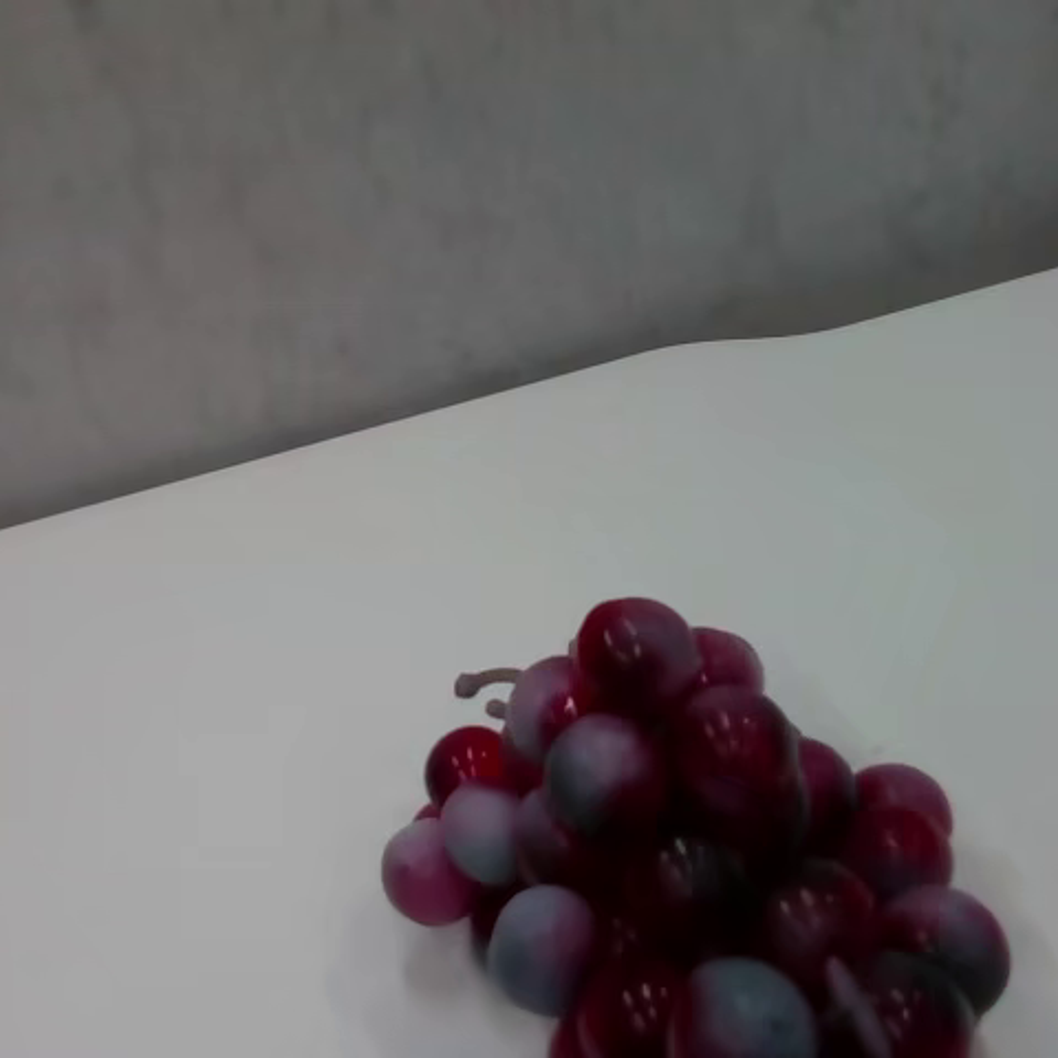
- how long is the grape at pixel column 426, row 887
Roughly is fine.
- 0.02 metres
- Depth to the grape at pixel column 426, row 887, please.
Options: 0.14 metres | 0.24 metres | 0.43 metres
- 0.24 metres
